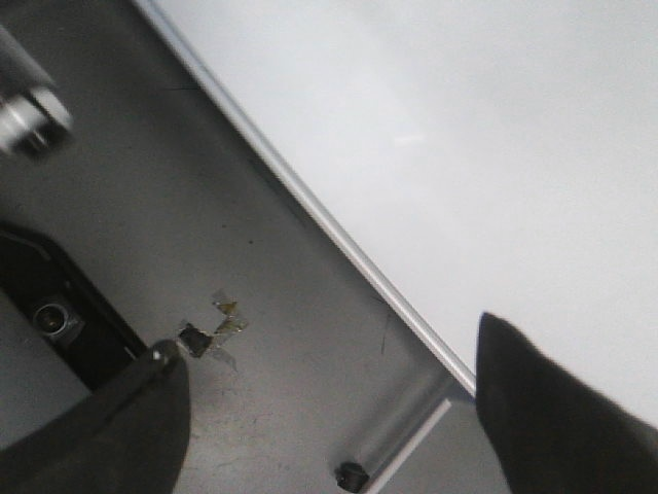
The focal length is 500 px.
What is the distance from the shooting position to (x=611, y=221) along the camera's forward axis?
0.321 metres

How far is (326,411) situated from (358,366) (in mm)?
113

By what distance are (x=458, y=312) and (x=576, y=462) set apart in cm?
35.3

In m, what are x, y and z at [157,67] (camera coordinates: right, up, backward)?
(-0.364, 0.363, -1.105)

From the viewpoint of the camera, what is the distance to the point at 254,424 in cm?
102.6

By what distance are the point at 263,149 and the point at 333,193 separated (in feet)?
0.243

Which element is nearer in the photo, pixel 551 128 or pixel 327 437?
pixel 551 128

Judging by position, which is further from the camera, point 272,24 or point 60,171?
point 60,171

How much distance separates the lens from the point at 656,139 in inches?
11.30

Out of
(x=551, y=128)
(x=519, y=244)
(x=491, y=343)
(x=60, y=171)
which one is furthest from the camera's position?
(x=60, y=171)

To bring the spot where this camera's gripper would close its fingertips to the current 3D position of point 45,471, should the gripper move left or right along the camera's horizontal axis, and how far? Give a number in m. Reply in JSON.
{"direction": "left", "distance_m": 0.039}

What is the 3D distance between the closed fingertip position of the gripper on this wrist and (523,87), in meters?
0.257

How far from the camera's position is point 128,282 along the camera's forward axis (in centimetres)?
101.6

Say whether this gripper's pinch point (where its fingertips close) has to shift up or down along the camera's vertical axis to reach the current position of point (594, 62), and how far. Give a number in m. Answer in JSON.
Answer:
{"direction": "up", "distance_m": 0.128}

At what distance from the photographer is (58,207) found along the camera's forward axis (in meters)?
1.010

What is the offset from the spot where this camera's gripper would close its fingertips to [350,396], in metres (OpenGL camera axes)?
(0.048, -0.310, -0.961)

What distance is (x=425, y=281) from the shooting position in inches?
16.49

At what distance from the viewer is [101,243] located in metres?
1.017

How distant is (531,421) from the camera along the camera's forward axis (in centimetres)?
8.8

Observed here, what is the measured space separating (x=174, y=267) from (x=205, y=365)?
210mm

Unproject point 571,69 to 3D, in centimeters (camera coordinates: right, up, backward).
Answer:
(14.0, 9.5, -29.3)

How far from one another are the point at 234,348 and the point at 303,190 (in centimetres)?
67.9

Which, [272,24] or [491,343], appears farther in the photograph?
[272,24]

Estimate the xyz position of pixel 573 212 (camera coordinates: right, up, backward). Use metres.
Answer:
(0.160, 0.015, -0.330)

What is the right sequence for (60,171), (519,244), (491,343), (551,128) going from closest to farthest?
(491,343)
(551,128)
(519,244)
(60,171)

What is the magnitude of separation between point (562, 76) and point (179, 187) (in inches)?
35.24

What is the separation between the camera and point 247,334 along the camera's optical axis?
1.051m
